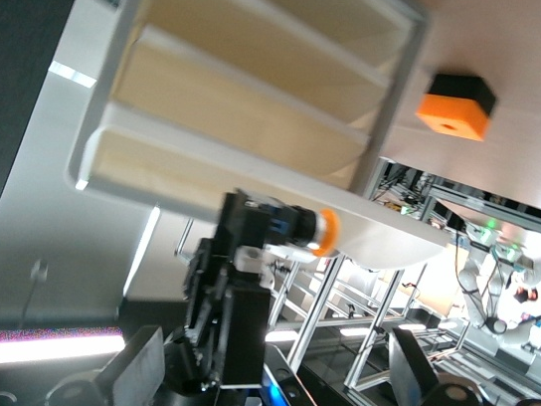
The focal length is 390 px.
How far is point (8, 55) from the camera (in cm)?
223.1
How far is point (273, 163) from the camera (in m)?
0.36
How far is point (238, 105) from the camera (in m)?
0.37
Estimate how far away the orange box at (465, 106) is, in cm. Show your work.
Real size ≈ 9.8 cm
Opposite edges: (426, 92), (490, 116)
Size in pixels = sqrt((490 - 426)^2 + (116 - 92)^2) = 68 px
Distance = focal length * real size / size in pixels = 390 * 9.8 / 68 = 56.2 cm
